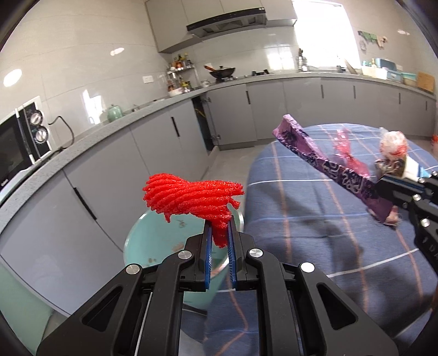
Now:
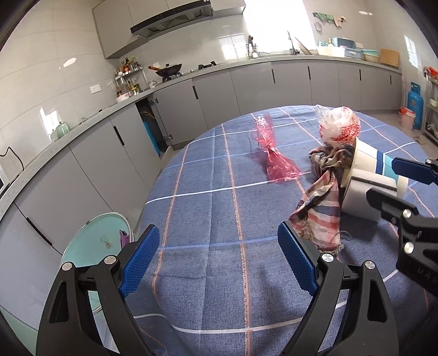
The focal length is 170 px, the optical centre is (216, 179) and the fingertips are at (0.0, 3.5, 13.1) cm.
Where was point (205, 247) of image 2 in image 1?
[320, 217]
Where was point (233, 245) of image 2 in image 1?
[338, 216]
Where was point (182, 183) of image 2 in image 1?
[283, 172]
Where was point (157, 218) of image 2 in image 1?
[269, 196]
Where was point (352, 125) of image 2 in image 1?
[403, 145]
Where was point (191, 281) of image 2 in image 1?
[317, 239]
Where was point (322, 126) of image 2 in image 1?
[383, 144]
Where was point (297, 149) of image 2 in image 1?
[362, 159]
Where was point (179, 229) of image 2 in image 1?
[294, 205]
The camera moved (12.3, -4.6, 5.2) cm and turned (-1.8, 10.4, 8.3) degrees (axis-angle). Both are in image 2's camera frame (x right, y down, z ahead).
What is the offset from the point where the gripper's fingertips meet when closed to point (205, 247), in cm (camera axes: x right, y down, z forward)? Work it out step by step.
In image 1: (320, 217)
Lens distortion: too large to triangulate
Depth by eye ≈ 17.0 cm
Right of the camera ≈ -1.2 cm
Down from the camera ≈ 7.2 cm
From the fingertips = (right, down, depth) − fingertips = (-1.2, 7.2, 17.0) − (0.0, 3.5, 13.1) = (-1.2, 3.7, 3.9) cm
Would the fingertips close on that exact spot? no
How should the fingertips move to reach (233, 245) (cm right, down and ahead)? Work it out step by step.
In image 1: (338, 216)
Lens distortion: too large to triangulate
Depth by eye ≈ 16.7 cm
Right of the camera ≈ 1.8 cm
Down from the camera ≈ 6.8 cm
From the fingertips = (right, down, depth) − fingertips = (1.8, 6.8, 16.7) − (0.0, 3.5, 13.1) = (1.8, 3.3, 3.6) cm
Would the fingertips close on that exact spot? no
